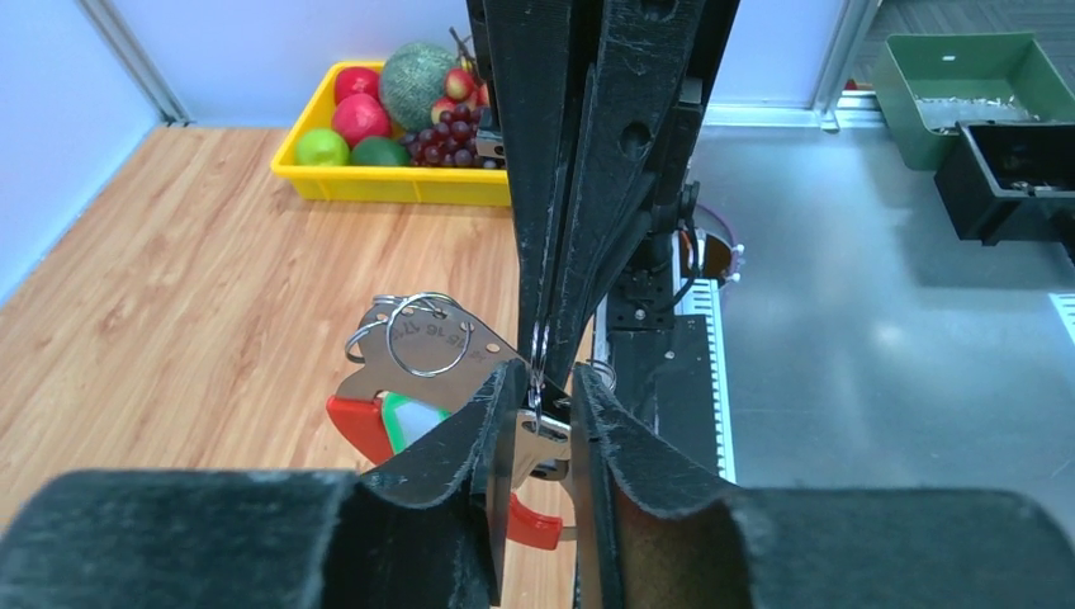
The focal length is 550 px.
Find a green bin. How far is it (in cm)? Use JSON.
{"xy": [965, 76], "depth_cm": 76.7}
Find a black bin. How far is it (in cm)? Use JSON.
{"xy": [1017, 170], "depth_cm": 64.4}
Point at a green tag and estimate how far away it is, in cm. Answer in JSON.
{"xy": [412, 418], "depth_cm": 17.4}
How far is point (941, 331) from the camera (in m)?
0.55
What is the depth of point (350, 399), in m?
0.18
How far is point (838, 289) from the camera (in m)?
0.59
